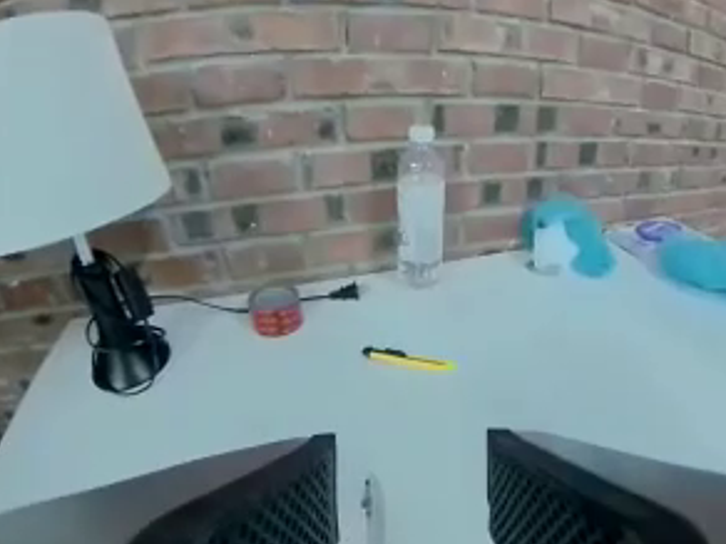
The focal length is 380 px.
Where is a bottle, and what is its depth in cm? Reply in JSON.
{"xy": [421, 175], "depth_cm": 46.4}
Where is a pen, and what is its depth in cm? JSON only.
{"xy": [376, 356], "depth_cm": 39.6}
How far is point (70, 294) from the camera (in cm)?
41.7
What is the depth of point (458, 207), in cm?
57.7
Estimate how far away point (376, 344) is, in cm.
42.4
